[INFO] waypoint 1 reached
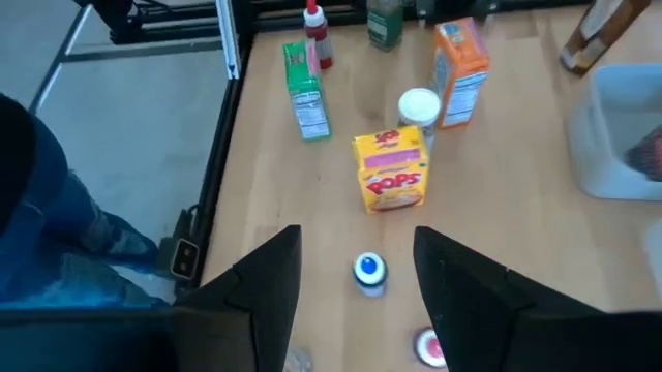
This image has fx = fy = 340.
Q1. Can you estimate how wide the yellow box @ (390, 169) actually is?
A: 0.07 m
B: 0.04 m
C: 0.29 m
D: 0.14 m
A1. A

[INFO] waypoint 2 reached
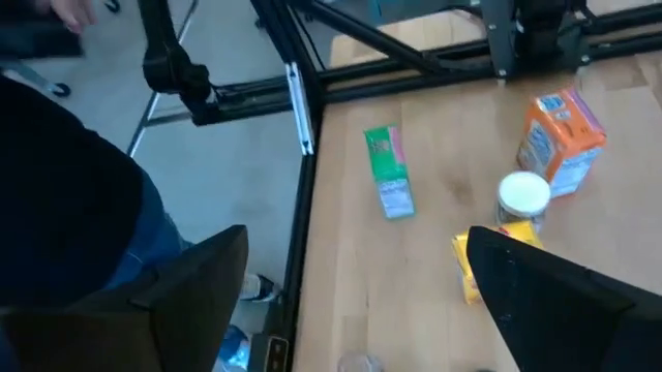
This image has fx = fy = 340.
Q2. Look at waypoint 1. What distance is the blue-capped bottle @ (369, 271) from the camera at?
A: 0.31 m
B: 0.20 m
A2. A

